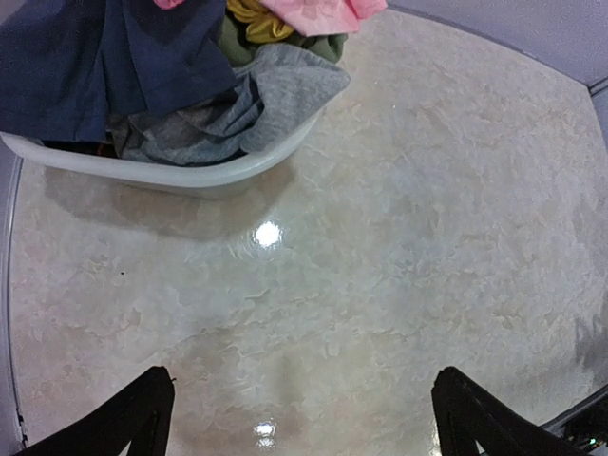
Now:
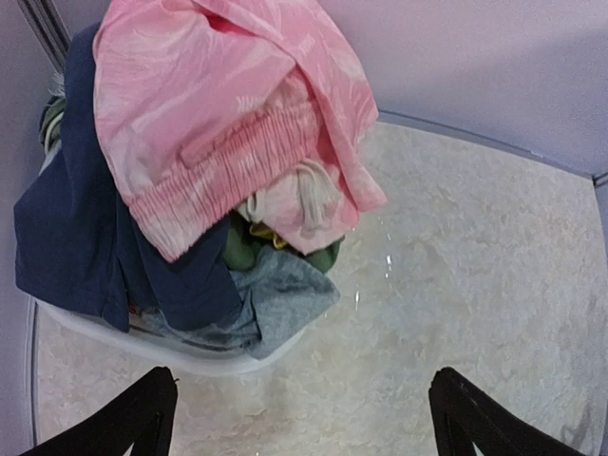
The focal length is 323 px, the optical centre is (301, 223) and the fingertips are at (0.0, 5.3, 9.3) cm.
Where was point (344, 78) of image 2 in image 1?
out of view
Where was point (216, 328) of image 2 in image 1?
[208, 131]
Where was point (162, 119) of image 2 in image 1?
out of view
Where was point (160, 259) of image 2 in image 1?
[148, 28]
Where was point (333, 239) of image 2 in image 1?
[337, 31]
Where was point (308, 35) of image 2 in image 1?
out of view
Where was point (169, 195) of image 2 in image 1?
out of view
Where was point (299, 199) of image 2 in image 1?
out of view
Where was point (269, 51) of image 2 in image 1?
out of view
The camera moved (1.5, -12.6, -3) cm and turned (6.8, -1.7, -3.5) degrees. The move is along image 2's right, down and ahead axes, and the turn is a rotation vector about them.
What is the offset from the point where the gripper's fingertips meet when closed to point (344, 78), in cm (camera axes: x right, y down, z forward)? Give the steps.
Same point in image 1: out of view, so can't triangulate
Depth by eye ≈ 24.4 cm
Right of the camera ≈ 3.5 cm
Down from the camera ≈ -11.8 cm
Offset = (right, down, depth) − fingertips = (3.5, -11.8, 24.4) − (0.0, 5.3, 9.3) = (3.5, -17.1, 15.1) cm
Would the fingertips close on that exact spot? no
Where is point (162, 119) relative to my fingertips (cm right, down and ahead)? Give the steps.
Same point in image 1: out of view, so can't triangulate
Depth by eye ≈ 14.9 cm
Right of the camera ≈ -7.1 cm
Down from the camera ≈ -5.3 cm
Offset = (right, down, depth) − fingertips = (-7.1, -5.3, 14.9) − (0.0, 5.3, 9.3) = (-7.1, -10.6, 5.6) cm
Would the fingertips close on that exact spot? no
